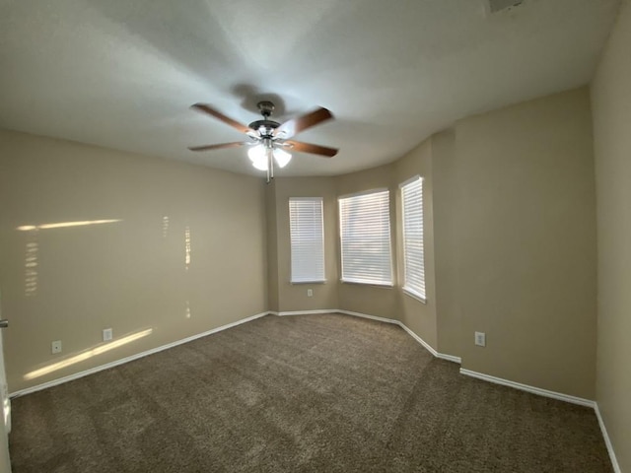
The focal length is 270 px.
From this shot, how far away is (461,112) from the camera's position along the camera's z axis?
2.38 metres

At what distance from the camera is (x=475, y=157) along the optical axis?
8.09 feet

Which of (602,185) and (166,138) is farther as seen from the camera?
(166,138)

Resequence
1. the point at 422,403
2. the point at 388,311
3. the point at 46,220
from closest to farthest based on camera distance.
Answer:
the point at 422,403, the point at 46,220, the point at 388,311

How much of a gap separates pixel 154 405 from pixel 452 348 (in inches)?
114

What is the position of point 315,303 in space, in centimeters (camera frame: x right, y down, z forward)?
(-1, 116, 475)

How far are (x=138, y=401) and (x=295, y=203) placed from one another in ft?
10.9

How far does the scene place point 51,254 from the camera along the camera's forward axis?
2.66 meters

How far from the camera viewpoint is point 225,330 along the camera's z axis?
4.05m

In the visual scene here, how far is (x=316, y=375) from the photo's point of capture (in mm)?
2684

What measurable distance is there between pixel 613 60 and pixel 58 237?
4448 mm

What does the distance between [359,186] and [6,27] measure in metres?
3.82

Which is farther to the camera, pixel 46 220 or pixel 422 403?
pixel 46 220

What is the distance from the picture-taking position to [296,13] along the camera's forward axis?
1.26 m

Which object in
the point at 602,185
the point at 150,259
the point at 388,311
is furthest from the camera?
the point at 388,311

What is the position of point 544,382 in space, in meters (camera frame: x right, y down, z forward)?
(1.87, 1.19, 2.22)

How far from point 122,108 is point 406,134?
258 cm

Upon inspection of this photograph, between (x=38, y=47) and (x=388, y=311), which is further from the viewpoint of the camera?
(x=388, y=311)

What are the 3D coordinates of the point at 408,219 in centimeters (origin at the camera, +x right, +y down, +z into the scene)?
(126, -23, 370)

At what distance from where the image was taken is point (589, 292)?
2.03 m

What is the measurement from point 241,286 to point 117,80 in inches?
126

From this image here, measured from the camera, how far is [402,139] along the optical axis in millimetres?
3033

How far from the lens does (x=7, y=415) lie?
1968mm
